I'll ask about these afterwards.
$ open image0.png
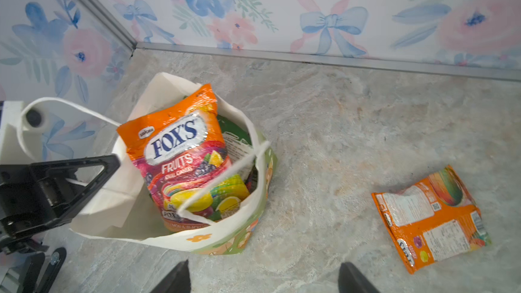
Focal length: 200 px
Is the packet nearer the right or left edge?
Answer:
Right.
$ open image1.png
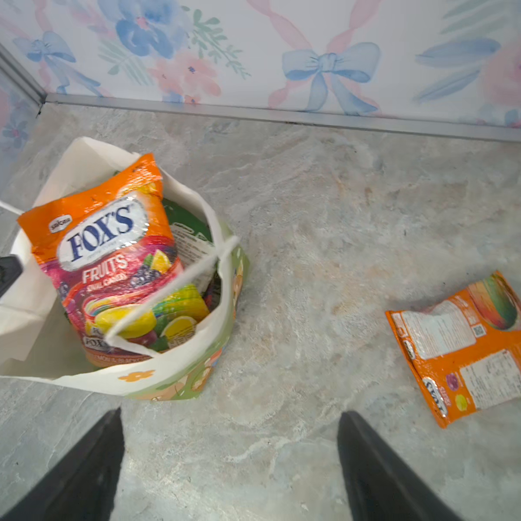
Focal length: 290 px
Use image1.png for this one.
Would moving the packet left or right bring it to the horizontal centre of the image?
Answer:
Left.
